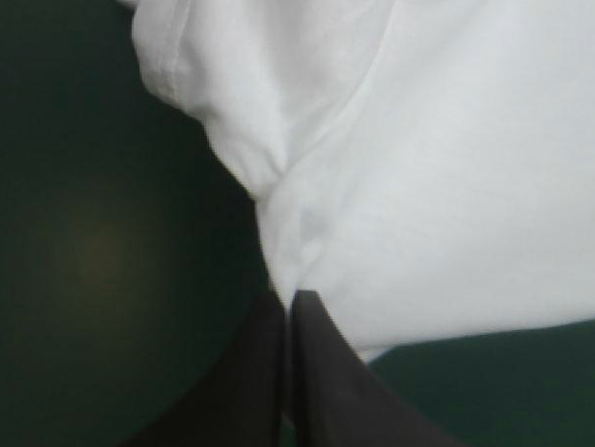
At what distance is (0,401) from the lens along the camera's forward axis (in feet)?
0.782

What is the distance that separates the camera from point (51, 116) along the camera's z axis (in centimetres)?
21.5

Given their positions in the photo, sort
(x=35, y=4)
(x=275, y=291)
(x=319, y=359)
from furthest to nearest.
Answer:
1. (x=35, y=4)
2. (x=275, y=291)
3. (x=319, y=359)

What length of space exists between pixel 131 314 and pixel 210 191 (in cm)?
6.9

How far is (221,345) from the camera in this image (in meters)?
0.235

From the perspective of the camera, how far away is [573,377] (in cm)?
24.1

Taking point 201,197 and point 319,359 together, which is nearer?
point 319,359

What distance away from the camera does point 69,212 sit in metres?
0.222

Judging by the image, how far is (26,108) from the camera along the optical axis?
0.702ft

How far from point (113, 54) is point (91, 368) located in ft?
0.479

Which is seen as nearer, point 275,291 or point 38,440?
point 275,291

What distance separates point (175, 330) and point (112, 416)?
0.175 feet

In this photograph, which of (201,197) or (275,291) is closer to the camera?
(275,291)

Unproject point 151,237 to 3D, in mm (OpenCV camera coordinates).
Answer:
(-67, 6, 225)

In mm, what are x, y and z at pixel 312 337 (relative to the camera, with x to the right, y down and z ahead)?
(3, 21, 93)

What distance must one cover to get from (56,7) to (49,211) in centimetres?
9.0

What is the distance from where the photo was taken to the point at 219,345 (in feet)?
0.772

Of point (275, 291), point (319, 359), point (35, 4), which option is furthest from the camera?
point (35, 4)

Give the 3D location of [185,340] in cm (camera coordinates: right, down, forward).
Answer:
(-5.3, 5.5, 23.4)

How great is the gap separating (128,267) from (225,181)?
6.0 cm

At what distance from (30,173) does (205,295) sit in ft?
0.316

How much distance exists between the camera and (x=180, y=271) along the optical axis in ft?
0.749

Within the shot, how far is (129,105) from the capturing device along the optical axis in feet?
0.704
